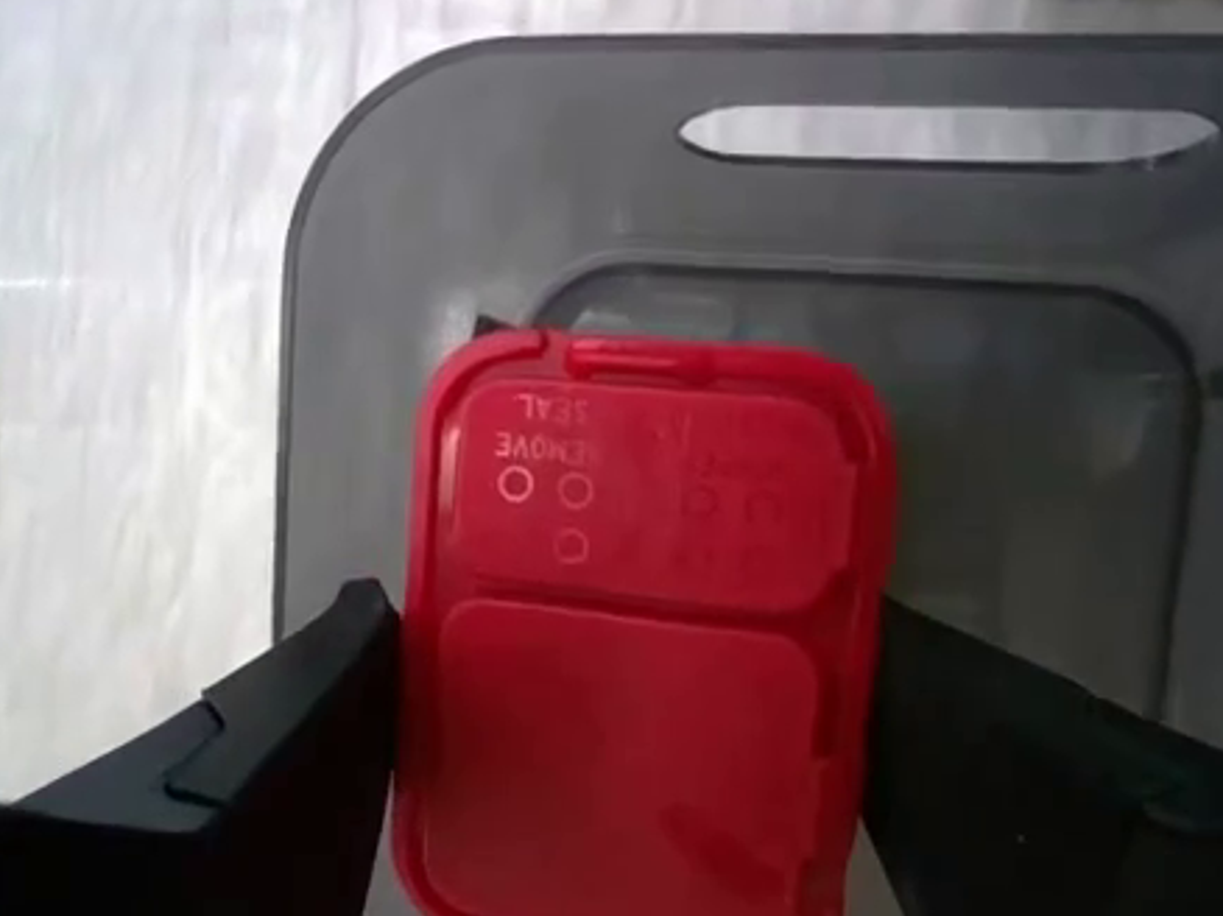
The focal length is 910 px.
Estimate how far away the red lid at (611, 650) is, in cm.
9.2
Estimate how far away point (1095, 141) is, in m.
0.156
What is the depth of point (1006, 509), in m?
0.162
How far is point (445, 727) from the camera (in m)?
0.092
